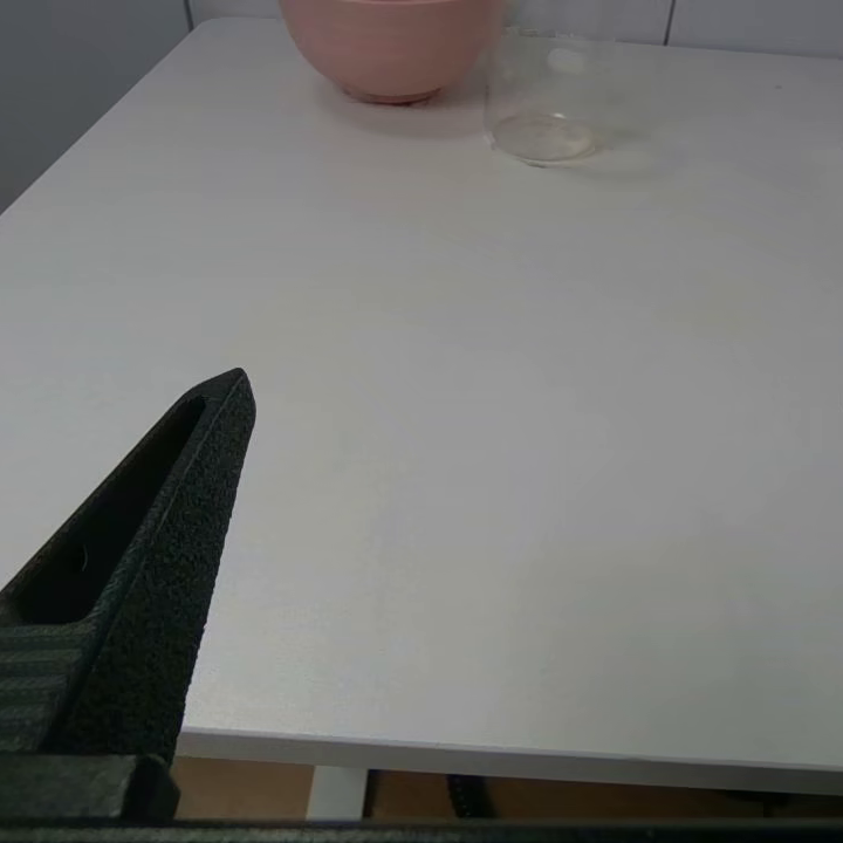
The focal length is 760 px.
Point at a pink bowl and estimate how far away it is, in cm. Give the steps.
Position in the image: (393, 48)
Endpoints: (301, 52), (481, 52)
Size in the image = 481 - 301 = 180 px
Actual size: about 11.5 cm
Depth = focal length * actual size / size in the image = 760 * 11.5 / 180 = 48.6 cm
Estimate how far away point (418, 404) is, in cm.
30.5
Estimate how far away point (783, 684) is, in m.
0.225
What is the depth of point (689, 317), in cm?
35.5
